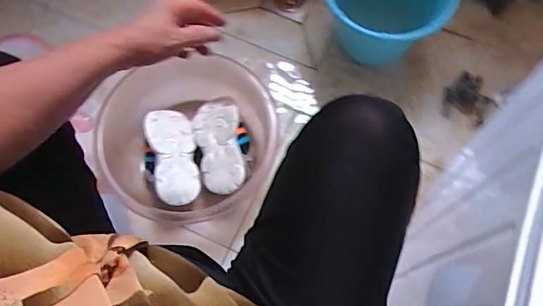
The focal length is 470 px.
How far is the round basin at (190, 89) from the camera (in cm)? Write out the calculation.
Endpoints: (94, 139), (276, 138)
True span ~ 32.7 cm
Span in the image = sqrt((276 - 94)**2 + (139 - 138)**2) = 182 px
Depth = focal length * true span / span in the image = 470 * 32.7 / 182 = 84.4 cm
